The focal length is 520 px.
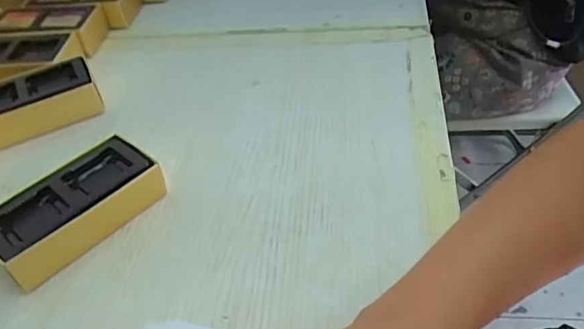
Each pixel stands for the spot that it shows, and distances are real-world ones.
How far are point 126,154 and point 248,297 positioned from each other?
0.468 ft

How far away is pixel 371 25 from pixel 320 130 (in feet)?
0.512

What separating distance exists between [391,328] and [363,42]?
33.4cm

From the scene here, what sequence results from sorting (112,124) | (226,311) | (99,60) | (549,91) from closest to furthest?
(226,311) < (112,124) < (99,60) < (549,91)

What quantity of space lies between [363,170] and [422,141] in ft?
0.181

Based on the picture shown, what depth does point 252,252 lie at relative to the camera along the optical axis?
341 millimetres

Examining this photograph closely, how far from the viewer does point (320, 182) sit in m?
0.378

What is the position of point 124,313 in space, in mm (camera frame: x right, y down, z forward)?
(-102, 91, 315)

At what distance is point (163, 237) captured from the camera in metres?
0.354

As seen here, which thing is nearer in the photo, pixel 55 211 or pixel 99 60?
pixel 55 211

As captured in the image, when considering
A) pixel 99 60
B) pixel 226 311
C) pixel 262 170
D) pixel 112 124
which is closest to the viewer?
pixel 226 311

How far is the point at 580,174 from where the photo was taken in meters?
0.292

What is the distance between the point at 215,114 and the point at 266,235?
5.63 inches

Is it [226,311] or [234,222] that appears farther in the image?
[234,222]

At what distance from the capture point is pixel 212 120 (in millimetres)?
444

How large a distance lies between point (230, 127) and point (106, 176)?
0.109 meters

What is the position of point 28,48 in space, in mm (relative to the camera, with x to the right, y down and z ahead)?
(-261, -114, 520)

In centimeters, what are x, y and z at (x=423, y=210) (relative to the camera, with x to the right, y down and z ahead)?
(9.0, 3.2, 35.2)

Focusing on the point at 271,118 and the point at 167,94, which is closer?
the point at 271,118

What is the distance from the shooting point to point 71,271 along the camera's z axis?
0.341m

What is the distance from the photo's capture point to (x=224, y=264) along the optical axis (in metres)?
0.336

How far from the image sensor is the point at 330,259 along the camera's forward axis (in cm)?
33.1

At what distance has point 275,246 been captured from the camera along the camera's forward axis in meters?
0.341
